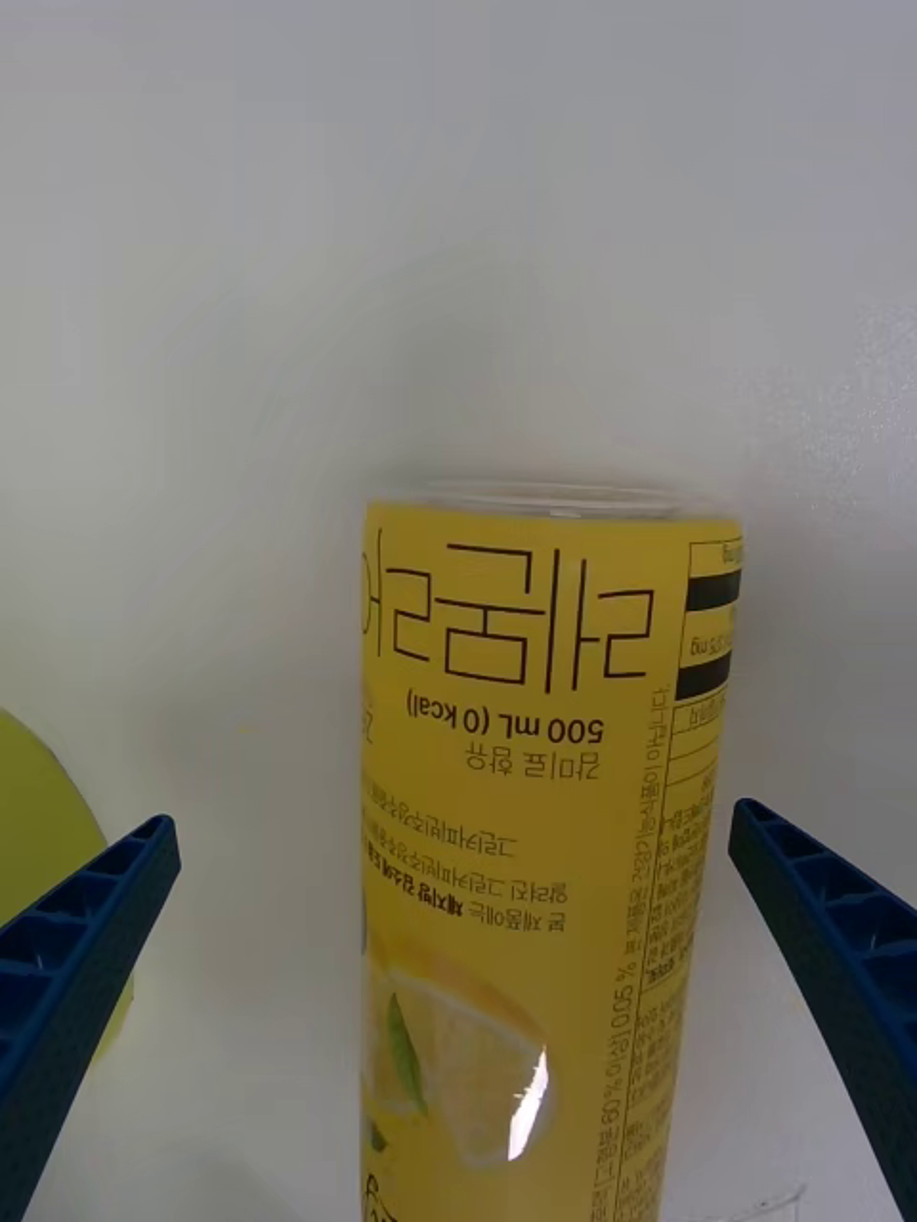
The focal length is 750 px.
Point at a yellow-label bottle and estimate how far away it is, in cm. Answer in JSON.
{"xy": [539, 749], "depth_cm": 10.7}
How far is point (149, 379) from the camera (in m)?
0.193
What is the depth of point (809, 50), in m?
0.132
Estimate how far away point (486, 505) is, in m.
0.168
